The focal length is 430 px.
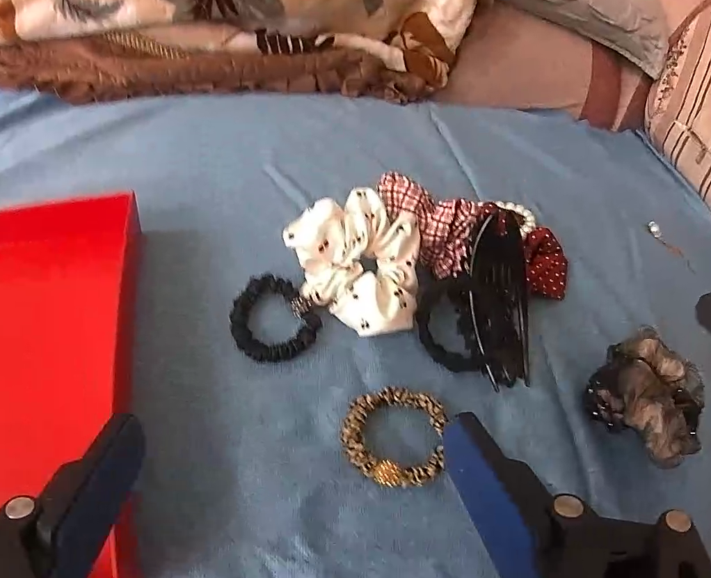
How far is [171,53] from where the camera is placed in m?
0.392

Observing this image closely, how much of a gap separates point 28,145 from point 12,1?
0.193 metres

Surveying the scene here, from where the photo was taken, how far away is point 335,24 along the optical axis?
412 millimetres

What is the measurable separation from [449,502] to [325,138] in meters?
0.325

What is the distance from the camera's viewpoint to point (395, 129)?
426 mm

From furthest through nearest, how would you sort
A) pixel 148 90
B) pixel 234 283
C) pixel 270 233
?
1. pixel 148 90
2. pixel 270 233
3. pixel 234 283

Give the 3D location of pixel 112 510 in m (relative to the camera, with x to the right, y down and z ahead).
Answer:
(-0.053, 0.050, 0.075)

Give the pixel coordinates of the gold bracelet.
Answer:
[396, 436]

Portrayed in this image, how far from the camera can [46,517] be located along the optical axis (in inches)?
2.16

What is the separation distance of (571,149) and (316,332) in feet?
1.441

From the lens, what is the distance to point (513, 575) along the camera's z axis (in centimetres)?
6.5

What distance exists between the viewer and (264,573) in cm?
15.7

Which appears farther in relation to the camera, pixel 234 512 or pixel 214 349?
pixel 214 349

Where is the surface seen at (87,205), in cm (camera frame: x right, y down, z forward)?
(-17.7, -5.8, 24.1)

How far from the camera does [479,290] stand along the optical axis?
25.2cm

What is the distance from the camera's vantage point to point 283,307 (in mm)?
257

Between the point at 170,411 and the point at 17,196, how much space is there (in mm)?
248

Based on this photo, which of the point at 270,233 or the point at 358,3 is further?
the point at 358,3
